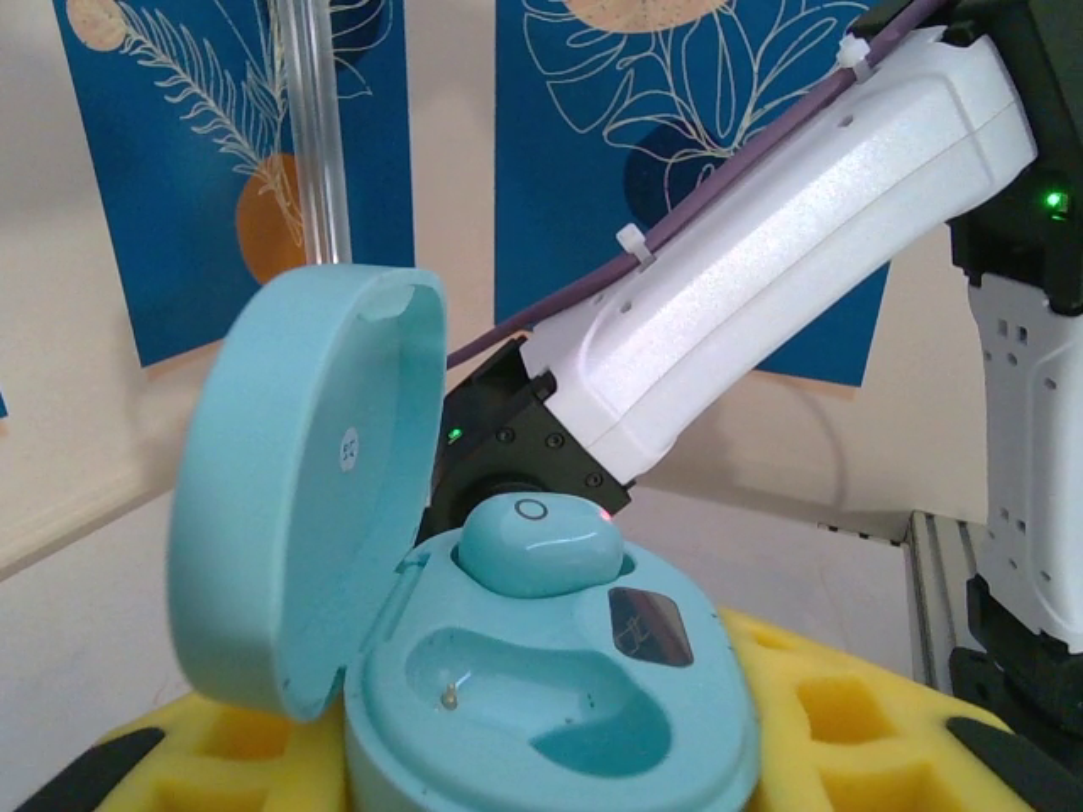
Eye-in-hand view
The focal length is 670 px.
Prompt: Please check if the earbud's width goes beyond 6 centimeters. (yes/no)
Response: no

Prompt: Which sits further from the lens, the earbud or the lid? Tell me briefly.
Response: I'd go with the earbud.

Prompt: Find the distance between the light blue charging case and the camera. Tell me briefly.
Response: 7.5 centimeters or so.

